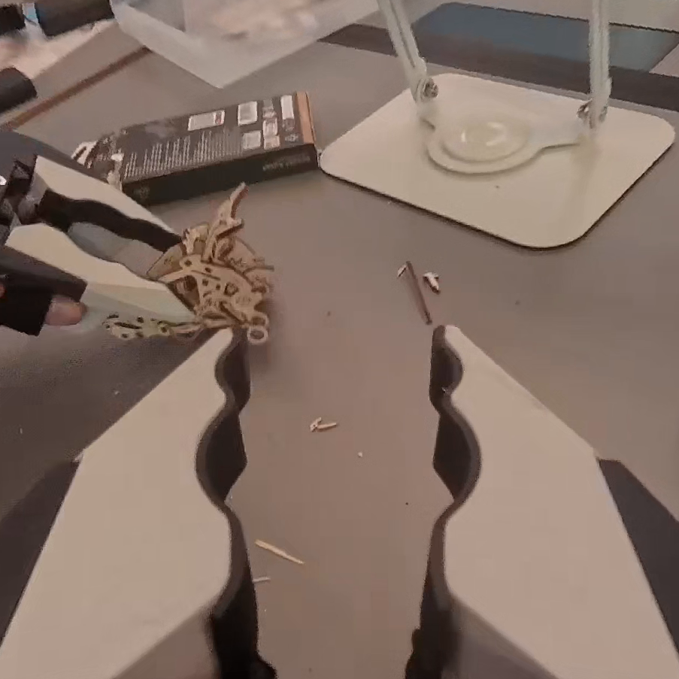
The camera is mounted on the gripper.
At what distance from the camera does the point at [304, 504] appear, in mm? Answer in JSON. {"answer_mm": 290}
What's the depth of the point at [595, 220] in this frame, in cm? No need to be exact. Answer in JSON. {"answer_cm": 39}
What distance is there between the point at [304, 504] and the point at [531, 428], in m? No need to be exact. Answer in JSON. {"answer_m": 0.21}
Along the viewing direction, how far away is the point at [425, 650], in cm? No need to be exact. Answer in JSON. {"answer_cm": 23}
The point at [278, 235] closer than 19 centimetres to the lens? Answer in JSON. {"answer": false}
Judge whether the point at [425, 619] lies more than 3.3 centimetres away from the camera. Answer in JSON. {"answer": true}
